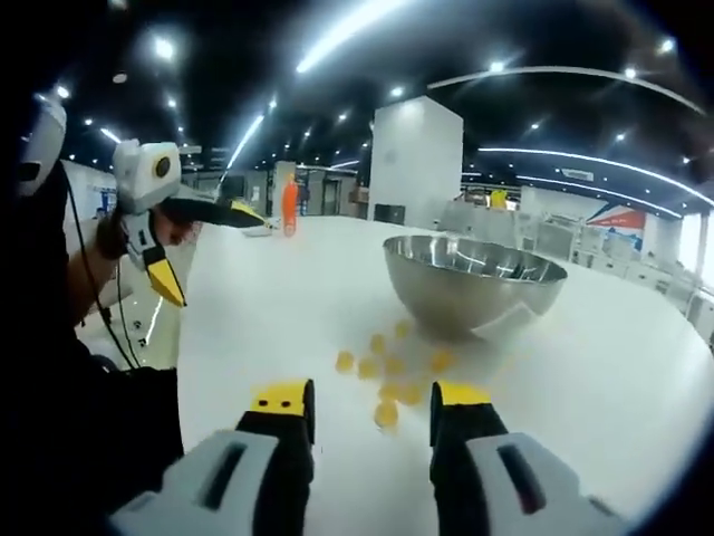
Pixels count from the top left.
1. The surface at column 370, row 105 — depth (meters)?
about 3.376 m
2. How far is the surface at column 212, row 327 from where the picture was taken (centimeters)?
about 20.3 cm
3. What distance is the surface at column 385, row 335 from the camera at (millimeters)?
about 229 mm
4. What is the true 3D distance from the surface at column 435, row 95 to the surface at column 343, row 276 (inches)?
about 148.2 in
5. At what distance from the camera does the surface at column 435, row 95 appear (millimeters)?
about 2808 mm
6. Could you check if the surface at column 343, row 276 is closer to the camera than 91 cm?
yes
